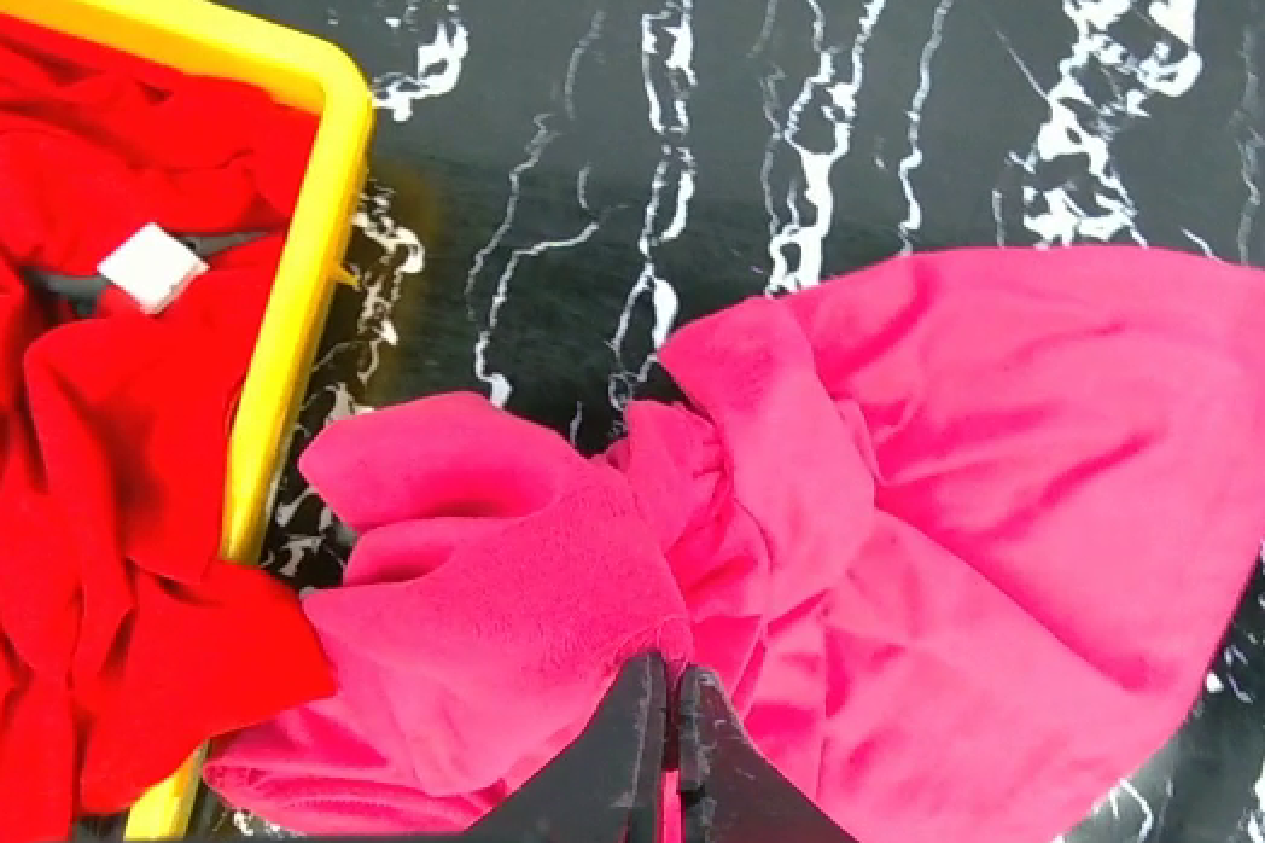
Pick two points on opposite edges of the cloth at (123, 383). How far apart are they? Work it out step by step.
Physical size ~ 25.2 cm
Opposite edges: (123, 59), (123, 807)
Size in the image = 807 - 59 = 748 px
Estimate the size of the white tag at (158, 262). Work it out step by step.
Physical size ~ 2.4 cm
Opposite edges: (127, 294), (178, 243)
Size in the image = sqrt((178 - 127)**2 + (294 - 243)**2) = 72 px
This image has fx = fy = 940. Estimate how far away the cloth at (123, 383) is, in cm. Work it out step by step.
Distance from the camera = focal length * physical size / size in the image = 940 * 25.2 / 748 = 31.7 cm
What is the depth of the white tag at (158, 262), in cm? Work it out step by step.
Distance from the camera = focal length * physical size / size in the image = 940 * 2.4 / 72 = 31.3 cm
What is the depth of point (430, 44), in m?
0.35
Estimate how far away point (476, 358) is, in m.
0.36
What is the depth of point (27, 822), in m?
0.30
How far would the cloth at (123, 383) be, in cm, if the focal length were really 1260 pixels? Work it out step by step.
Distance from the camera = focal length * physical size / size in the image = 1260 * 25.2 / 748 = 42.4 cm
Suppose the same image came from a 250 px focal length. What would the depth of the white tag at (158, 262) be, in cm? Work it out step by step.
Distance from the camera = focal length * physical size / size in the image = 250 * 2.4 / 72 = 8.3 cm
